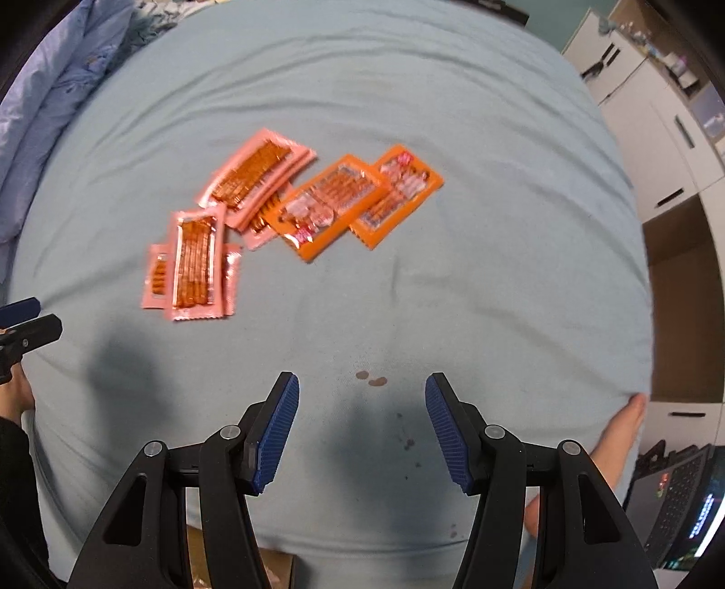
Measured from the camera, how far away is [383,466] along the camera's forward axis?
0.188 meters

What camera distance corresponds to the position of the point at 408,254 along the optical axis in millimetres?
216

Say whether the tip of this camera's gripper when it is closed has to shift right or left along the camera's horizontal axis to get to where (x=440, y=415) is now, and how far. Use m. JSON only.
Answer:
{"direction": "right", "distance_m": 0.029}

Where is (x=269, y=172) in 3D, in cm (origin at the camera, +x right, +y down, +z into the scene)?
(-8.7, -12.5, 23.3)

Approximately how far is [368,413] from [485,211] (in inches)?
7.56

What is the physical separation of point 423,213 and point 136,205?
0.339 meters

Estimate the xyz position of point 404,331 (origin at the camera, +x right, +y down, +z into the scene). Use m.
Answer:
(0.031, 0.019, 0.206)

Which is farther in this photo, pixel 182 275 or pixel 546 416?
pixel 182 275

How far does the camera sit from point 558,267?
205 mm

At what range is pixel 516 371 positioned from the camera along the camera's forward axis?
0.193m

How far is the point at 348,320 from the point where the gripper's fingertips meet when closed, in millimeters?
86

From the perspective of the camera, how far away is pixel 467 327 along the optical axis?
0.665 feet

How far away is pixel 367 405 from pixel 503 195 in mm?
215

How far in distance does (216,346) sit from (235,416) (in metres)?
0.060

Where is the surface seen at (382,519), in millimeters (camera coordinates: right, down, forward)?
(16, 172, 178)

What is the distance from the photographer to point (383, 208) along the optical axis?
8.76 inches

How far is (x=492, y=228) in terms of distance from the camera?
21.5 cm

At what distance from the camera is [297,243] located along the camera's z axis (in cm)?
21.9

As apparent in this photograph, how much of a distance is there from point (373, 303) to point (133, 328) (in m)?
0.248

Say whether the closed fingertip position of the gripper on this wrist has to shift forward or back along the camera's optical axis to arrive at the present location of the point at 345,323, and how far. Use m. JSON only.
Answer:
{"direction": "forward", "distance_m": 0.081}

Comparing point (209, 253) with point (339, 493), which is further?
point (209, 253)

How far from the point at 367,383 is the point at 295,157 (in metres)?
0.210

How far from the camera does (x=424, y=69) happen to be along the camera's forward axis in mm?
261

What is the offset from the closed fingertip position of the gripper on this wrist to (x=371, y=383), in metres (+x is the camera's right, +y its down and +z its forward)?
(0.006, 0.020, 0.072)
